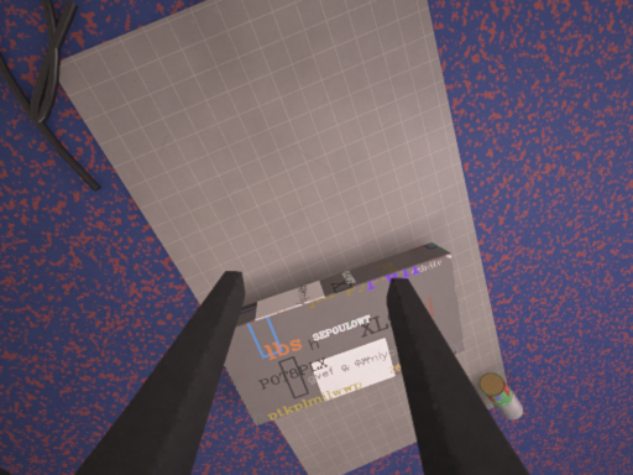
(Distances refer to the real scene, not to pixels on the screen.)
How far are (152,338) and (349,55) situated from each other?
0.936 ft

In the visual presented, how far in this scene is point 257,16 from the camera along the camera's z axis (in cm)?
18.8

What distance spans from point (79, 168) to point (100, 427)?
24.6cm

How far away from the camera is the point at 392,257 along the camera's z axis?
25.1 cm

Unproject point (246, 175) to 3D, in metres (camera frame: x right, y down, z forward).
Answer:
(-0.055, -0.049, 0.217)

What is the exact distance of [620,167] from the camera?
0.867 ft

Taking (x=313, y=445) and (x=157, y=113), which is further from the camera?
(x=313, y=445)

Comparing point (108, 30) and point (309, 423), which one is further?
point (309, 423)

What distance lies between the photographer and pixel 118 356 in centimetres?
24.8

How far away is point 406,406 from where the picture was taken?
0.314m

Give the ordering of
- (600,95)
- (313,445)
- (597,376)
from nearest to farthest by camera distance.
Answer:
(600,95), (313,445), (597,376)

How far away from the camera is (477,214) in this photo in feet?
0.845

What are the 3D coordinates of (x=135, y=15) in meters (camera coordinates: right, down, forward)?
(-0.118, -0.145, 0.180)

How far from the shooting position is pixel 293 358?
0.777 feet

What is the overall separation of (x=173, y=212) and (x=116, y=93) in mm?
87

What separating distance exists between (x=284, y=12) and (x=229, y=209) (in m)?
0.144

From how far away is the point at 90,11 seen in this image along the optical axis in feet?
0.578
